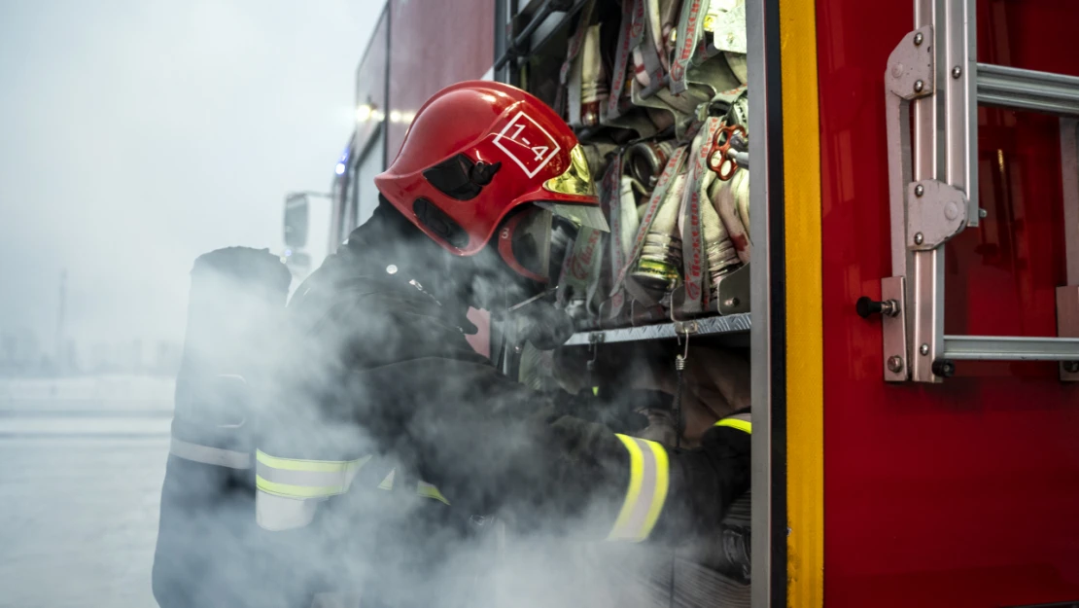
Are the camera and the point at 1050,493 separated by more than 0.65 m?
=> Yep
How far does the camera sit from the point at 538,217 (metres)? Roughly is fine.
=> 1.3 m
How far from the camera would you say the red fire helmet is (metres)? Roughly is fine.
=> 1.2 m
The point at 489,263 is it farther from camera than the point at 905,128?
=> Yep
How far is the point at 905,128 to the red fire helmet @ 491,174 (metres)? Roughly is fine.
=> 0.5 m
